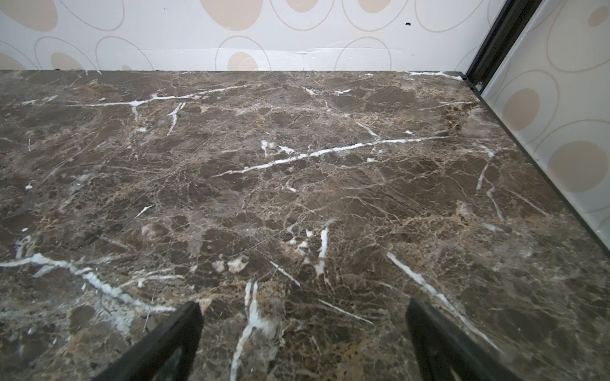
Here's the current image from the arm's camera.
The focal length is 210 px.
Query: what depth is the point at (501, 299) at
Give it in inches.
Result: around 6.1 inches
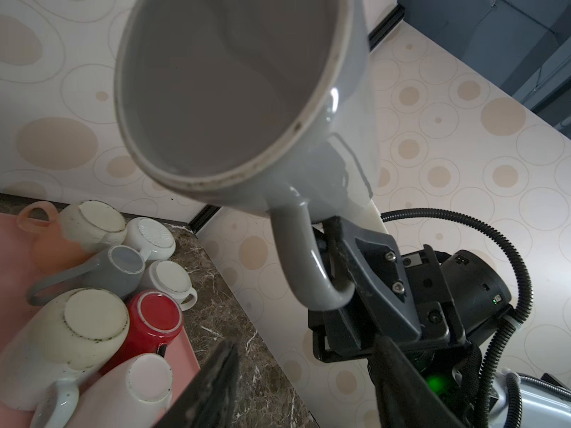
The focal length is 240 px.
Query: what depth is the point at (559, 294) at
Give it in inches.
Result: around 20.5 inches
